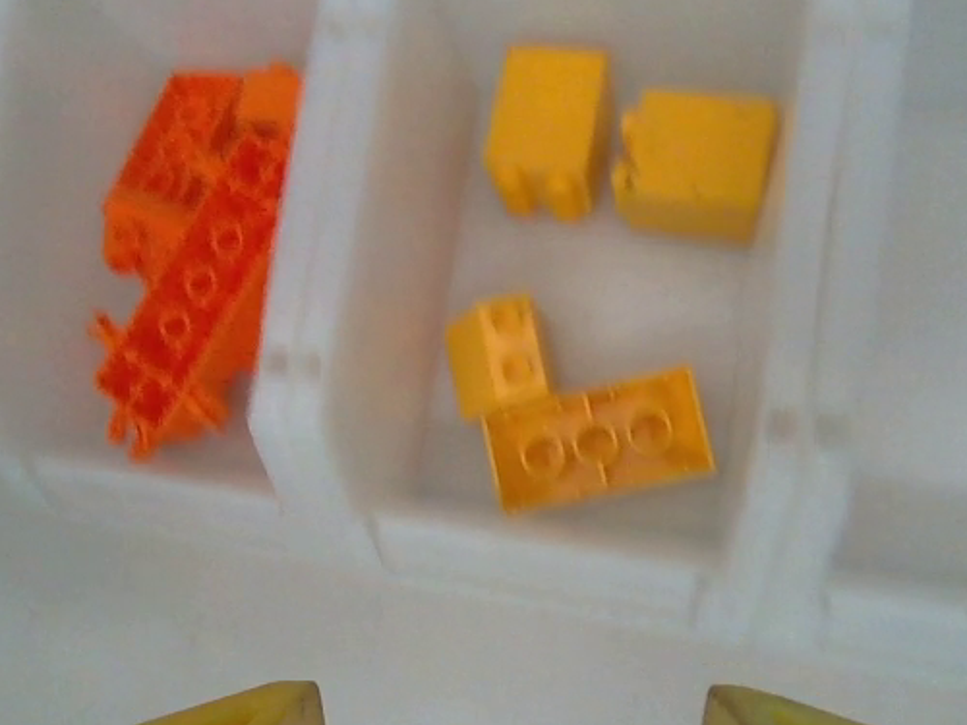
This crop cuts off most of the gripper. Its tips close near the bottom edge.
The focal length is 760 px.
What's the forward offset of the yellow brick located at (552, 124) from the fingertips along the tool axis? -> The yellow brick located at (552, 124) is 17.1 centimetres ahead.
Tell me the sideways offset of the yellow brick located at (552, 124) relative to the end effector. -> About 1.1 centimetres right, I think.
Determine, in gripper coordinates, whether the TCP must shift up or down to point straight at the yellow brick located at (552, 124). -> In the gripper's frame, pointing straight at the yellow brick located at (552, 124) requires the gripper to move up.
